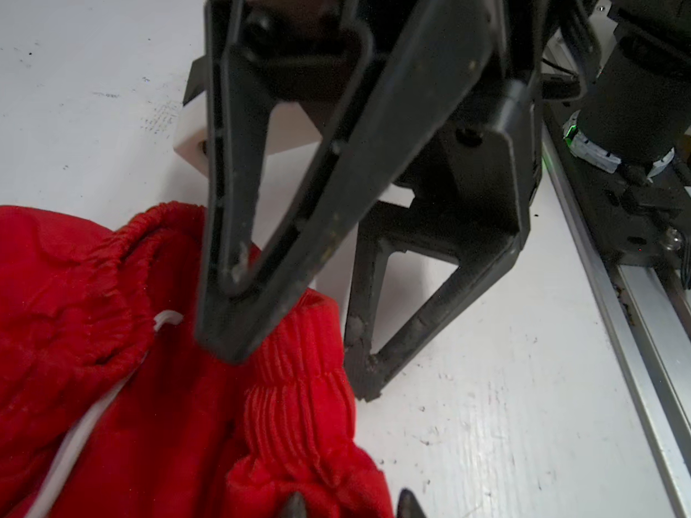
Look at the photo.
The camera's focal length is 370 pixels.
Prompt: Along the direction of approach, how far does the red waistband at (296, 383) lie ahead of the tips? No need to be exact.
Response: 2 cm or so.

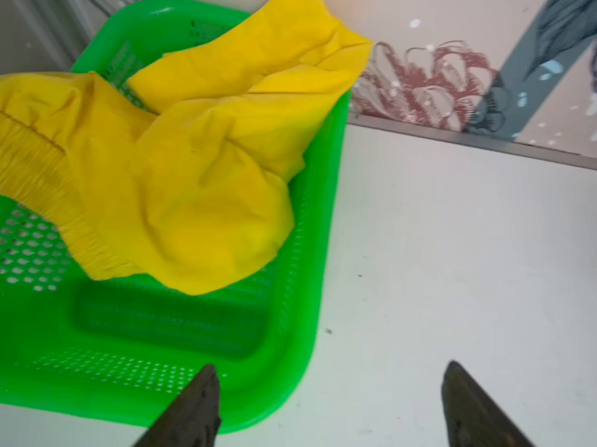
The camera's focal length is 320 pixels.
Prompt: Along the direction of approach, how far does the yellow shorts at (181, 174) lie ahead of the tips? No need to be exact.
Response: 19 cm or so.

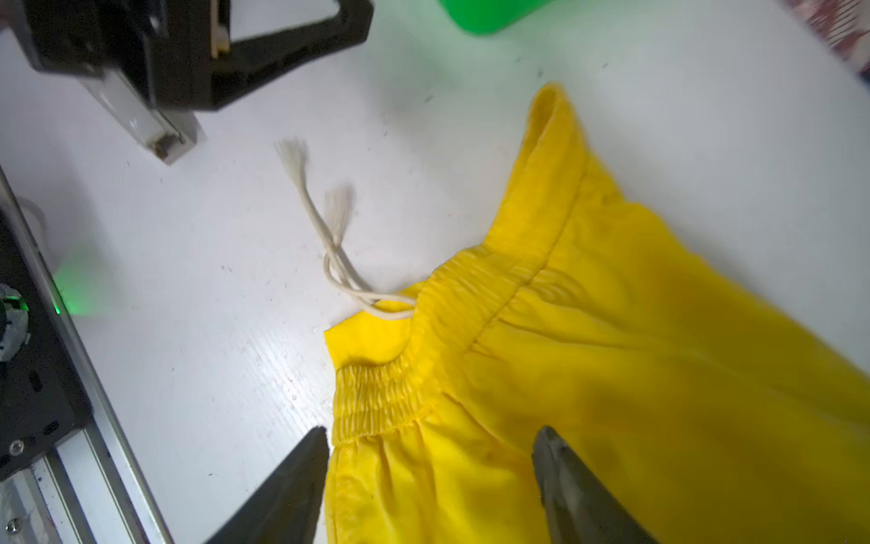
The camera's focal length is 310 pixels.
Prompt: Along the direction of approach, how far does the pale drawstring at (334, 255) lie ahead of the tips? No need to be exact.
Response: 17 cm or so.

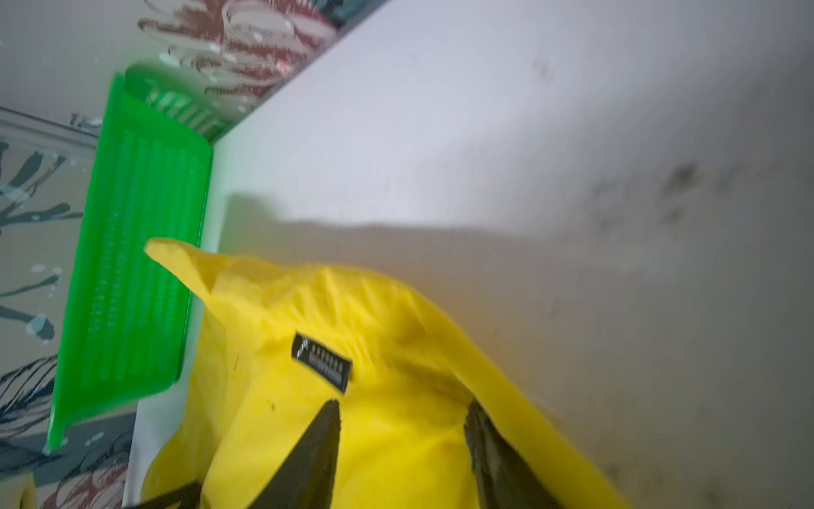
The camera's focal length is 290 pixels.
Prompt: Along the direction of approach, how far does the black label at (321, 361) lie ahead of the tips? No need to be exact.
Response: 5 cm or so.

